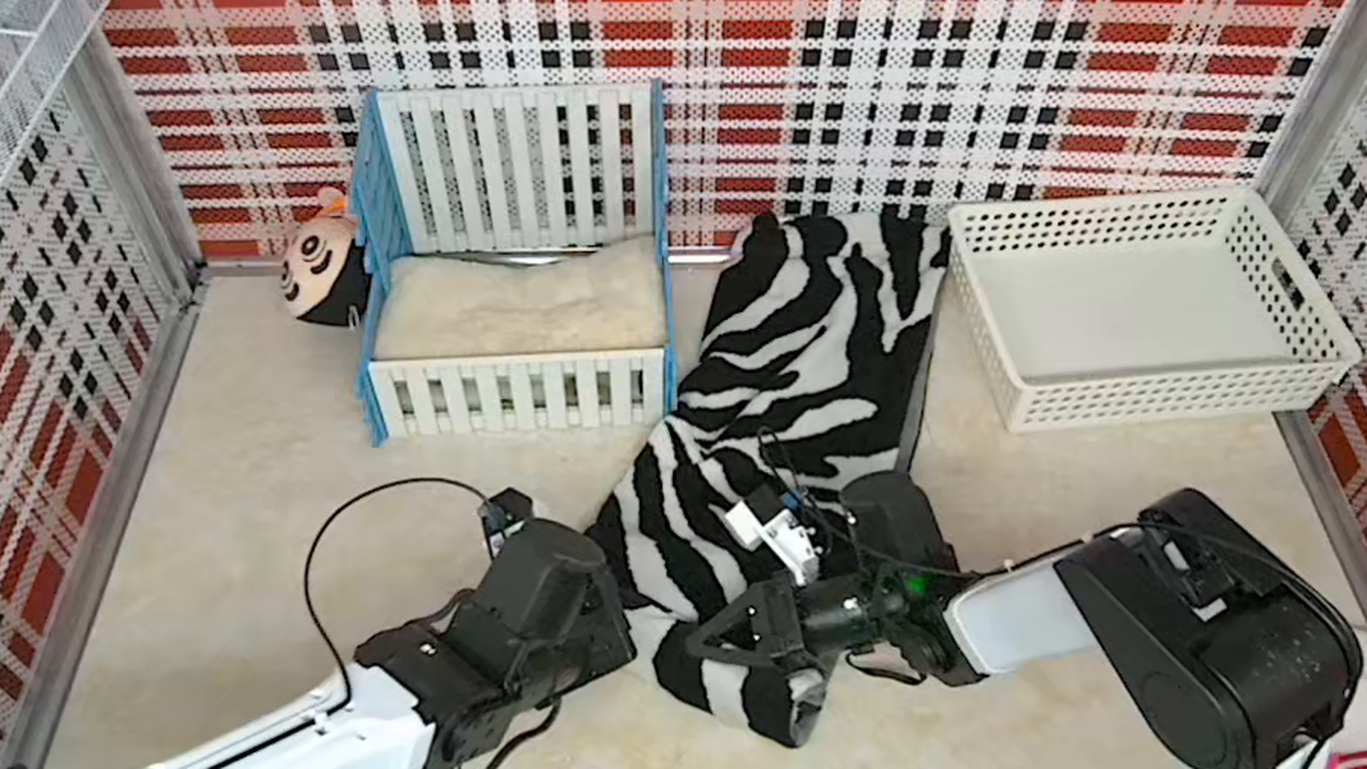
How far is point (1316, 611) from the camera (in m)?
0.553
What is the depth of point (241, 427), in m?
1.107
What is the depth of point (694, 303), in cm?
120.9
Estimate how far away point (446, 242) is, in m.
1.253
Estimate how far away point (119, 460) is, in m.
1.136
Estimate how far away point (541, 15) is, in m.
1.054
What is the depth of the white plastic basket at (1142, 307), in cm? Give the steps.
Real size ≈ 36.6 cm
Edge pixels: (962, 319), (1322, 295)
Size in the image = √((1322 − 962)² + (319 − 295)²) = 361 px
Focal length ≈ 1120 px
Depth = focal length × real size / size in the image = 1120 × 36.6 / 361 = 113.6 cm
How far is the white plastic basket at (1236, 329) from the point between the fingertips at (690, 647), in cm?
70.1
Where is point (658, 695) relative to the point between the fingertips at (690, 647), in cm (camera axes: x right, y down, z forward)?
-2.6, 3.9, 0.2
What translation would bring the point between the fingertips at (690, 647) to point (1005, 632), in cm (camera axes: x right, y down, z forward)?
19.7, -5.8, -19.4
